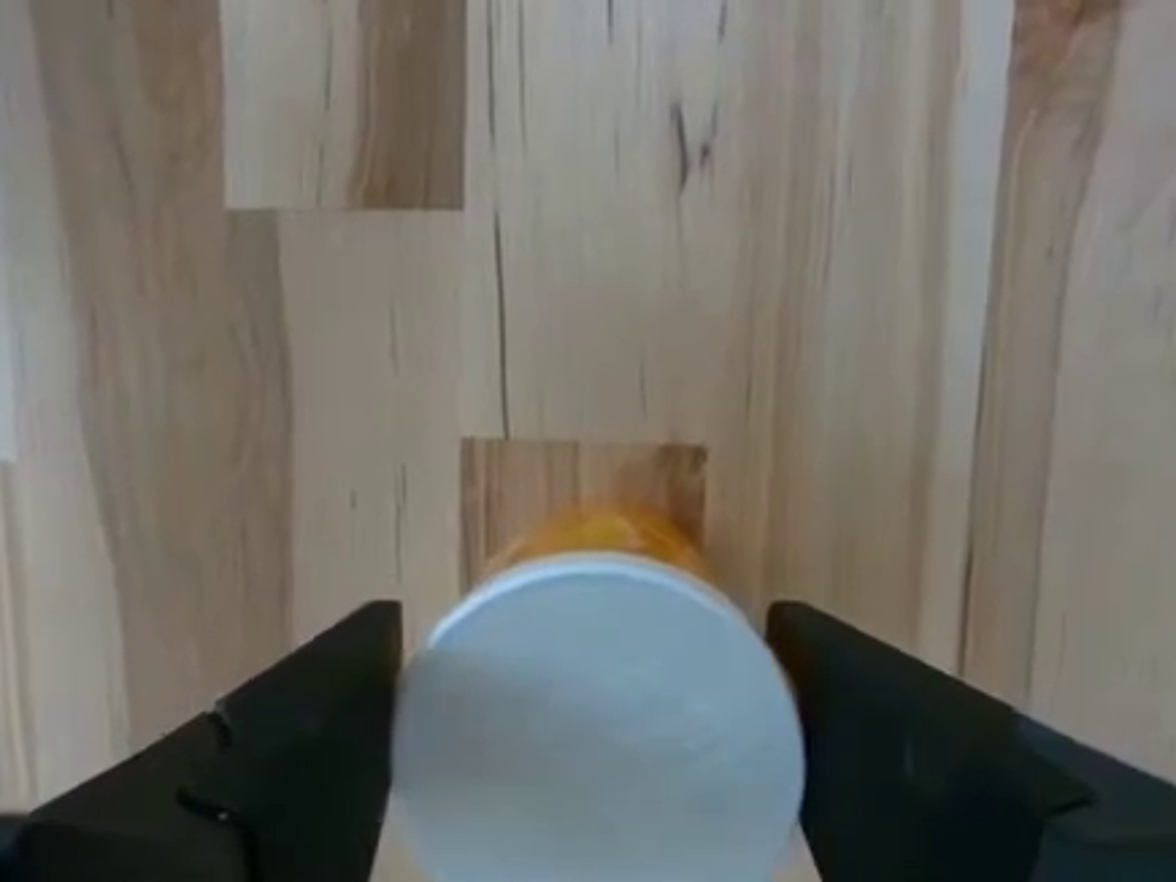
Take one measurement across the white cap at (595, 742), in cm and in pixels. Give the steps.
Physical span ≈ 4.5 cm
Endpoints: (413, 852), (763, 642)
Span in pixels = sqrt((763 - 413)^2 + (852 - 642)^2) = 408 px
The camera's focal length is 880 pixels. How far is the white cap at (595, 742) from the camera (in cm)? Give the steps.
Depth = focal length * physical span / span in pixels = 880 * 4.5 / 408 = 9.7 cm
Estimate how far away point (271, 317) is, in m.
0.16
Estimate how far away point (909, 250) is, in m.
0.15
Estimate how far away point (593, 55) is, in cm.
15.2
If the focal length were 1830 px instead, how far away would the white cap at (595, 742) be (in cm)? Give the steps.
Depth = focal length * physical span / span in pixels = 1830 * 4.5 / 408 = 20.2 cm
